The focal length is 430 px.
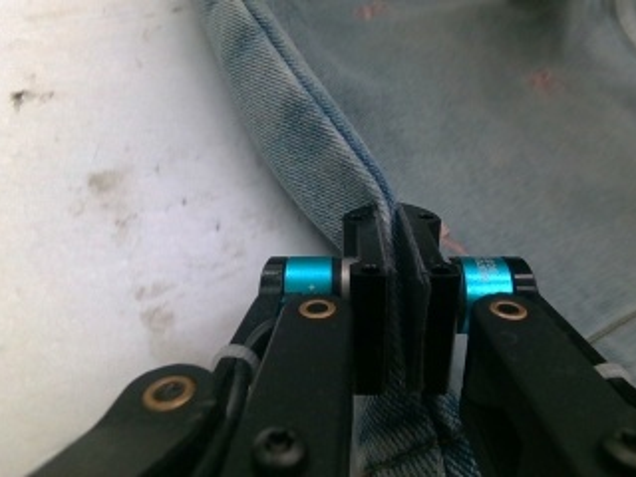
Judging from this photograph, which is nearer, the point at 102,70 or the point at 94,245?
the point at 94,245

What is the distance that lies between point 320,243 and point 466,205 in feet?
0.17

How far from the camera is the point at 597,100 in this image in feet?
0.57

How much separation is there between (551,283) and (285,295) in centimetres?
8.8

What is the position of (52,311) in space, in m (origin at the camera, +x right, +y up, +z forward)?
(-0.067, -0.018, 0.114)

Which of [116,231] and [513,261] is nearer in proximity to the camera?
[513,261]

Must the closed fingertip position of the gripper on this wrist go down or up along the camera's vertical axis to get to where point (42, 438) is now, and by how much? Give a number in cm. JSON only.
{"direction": "down", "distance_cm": 3.6}

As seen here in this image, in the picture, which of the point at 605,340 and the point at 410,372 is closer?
the point at 410,372

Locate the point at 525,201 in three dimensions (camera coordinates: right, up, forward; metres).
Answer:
(0.071, 0.013, 0.143)

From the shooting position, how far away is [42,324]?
11.2cm

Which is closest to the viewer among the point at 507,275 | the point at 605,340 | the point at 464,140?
the point at 507,275

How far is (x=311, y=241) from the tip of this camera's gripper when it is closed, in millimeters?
25

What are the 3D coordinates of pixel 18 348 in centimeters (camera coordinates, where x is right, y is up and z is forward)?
(-7.1, -2.6, 10.8)

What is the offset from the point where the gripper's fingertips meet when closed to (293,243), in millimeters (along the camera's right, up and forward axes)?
(-25, 6, 15)

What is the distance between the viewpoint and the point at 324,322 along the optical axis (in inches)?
2.70

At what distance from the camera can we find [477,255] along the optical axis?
0.424 ft

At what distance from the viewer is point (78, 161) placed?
141 millimetres

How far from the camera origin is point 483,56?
178mm

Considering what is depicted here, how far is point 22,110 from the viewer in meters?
0.15

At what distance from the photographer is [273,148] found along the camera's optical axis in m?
0.12

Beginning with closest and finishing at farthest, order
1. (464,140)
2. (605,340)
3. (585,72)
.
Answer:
1. (605,340)
2. (464,140)
3. (585,72)

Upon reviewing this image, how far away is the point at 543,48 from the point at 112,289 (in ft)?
0.64

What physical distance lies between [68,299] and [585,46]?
22.7 centimetres

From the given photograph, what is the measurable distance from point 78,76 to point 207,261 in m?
0.10

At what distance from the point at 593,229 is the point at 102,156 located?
0.16 metres

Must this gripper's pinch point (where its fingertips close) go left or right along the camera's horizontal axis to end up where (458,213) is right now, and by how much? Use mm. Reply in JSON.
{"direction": "right", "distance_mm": 27}

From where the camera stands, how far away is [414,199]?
0.13m
